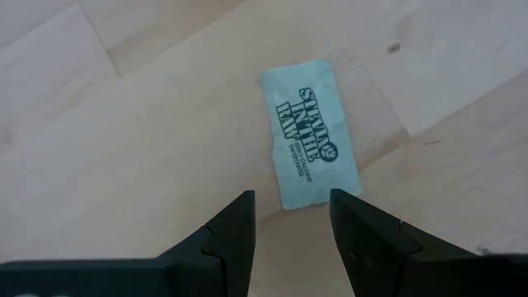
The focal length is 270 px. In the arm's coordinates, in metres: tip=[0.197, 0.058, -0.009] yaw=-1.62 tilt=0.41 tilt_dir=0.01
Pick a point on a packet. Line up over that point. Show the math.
Packet: pixel (311, 134)
Spot straight below the gripper: (290, 196)
Error right in the picture ~ 0.010 m
Error up in the picture ~ 0.027 m
Picture right, in the arm's axes = (cos(yaw), sin(yaw)) = (cos(-1.62), sin(-1.62)) = (-0.049, -0.999)
Picture up, in the arm's axes = (-sin(yaw), cos(yaw)) = (0.999, -0.049)
Move = error right * picture right + error up * picture up = 0.010 * (-0.049, -0.999) + 0.027 * (0.999, -0.049) = (0.026, -0.011) m
Goal = tip + move = (0.197, 0.058) + (0.026, -0.011) = (0.223, 0.047) m
Distance to move = sqrt(0.026**2 + (-0.011)**2) = 0.028 m
Lined up before the move (within 0.02 m)? 0.028 >= 0.02, so no
